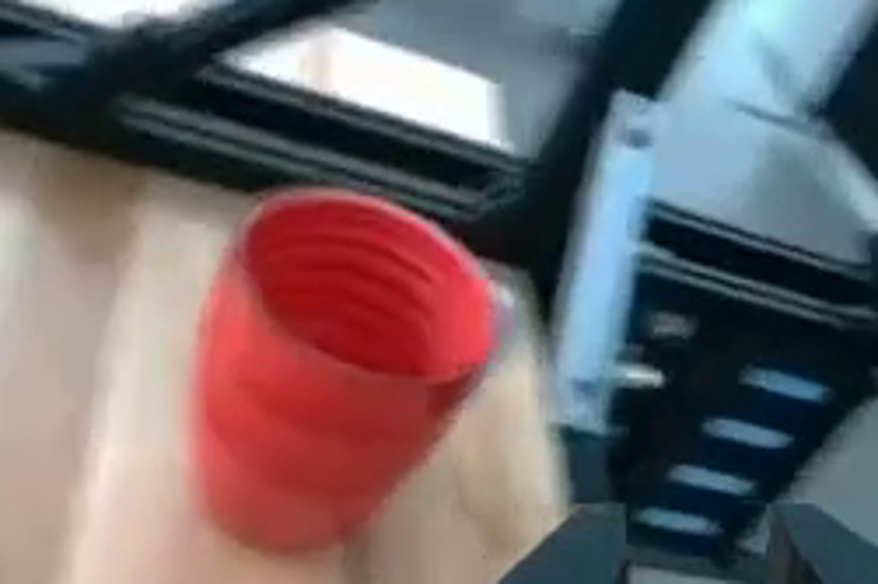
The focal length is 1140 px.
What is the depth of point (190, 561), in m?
0.38
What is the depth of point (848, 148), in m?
3.11
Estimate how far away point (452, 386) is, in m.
0.34
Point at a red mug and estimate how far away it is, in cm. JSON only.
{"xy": [330, 375], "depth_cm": 32.2}
